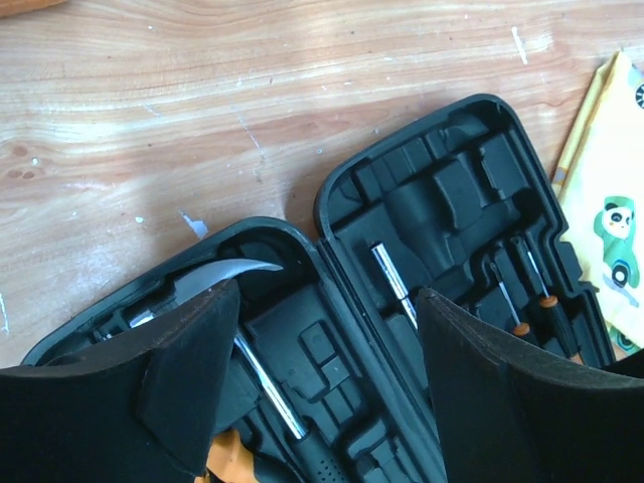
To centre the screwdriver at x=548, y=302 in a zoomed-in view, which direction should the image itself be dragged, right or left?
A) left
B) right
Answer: A) left
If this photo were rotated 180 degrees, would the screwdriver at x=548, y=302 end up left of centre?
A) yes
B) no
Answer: A) yes
